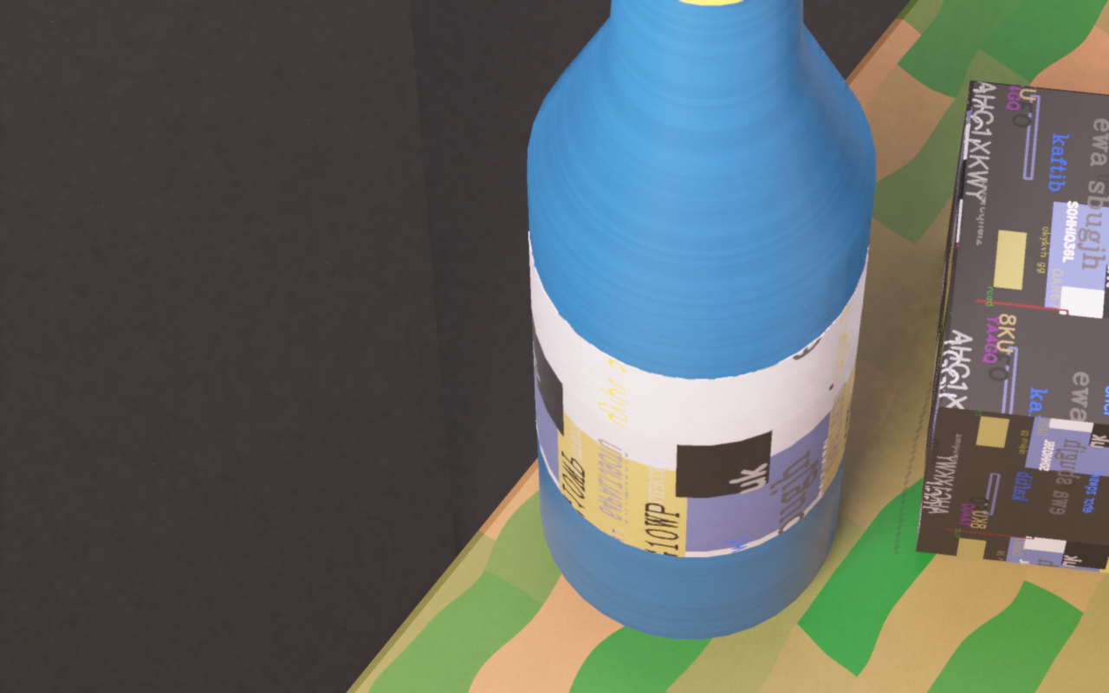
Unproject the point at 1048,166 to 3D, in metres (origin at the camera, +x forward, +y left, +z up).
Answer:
(0.800, -0.094, 0.034)

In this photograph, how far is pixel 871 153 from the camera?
0.718 meters

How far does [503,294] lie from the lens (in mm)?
1787

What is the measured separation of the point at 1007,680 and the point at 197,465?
0.614m

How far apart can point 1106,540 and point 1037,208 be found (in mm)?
71

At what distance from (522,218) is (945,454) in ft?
3.327

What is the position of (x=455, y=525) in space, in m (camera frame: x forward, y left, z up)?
(1.738, 0.041, -0.074)

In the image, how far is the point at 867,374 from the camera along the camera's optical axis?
85.6 cm

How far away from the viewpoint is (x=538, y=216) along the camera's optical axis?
2.349ft

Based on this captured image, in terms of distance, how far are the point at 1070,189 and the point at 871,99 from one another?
0.313 feet

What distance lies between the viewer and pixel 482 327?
70.08 inches

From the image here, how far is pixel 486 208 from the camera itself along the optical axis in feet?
5.926

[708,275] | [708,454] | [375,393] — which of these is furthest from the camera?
[375,393]

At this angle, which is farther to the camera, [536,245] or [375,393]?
[375,393]

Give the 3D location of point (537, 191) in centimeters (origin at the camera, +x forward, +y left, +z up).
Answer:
(71.5, 0.3, 2.6)

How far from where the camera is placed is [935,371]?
2.750ft

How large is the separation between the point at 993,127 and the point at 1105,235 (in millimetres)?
31

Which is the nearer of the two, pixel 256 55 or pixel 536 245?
pixel 536 245

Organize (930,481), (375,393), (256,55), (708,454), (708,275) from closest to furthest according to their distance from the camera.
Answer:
(708,275) < (708,454) < (930,481) < (256,55) < (375,393)

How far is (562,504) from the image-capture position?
2.642ft

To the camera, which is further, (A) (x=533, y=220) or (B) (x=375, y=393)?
(B) (x=375, y=393)

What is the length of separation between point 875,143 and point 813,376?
5.77 inches

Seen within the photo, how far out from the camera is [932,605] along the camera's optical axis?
2.731 feet
